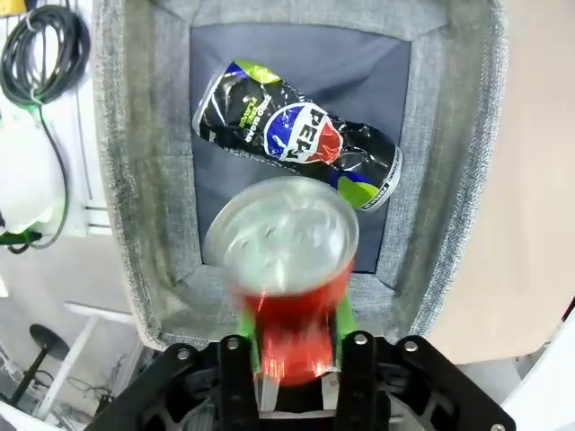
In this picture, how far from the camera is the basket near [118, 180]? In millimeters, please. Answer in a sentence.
Seen from the camera, the basket near [118, 180] lies at a depth of 178 mm.
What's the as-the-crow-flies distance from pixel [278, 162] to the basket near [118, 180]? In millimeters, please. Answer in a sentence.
Taking depth into account, pixel [278, 162] and the basket near [118, 180] are 100 mm apart.
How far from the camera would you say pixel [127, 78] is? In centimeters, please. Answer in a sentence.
Looking through the camera, pixel [127, 78] is about 16.7 cm away.
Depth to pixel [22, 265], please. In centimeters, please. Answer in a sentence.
Pixel [22, 265] is at a depth of 139.6 cm.
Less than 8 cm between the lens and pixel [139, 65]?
No.
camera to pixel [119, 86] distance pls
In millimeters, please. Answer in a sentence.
Pixel [119, 86] has a depth from the camera of 161 mm.
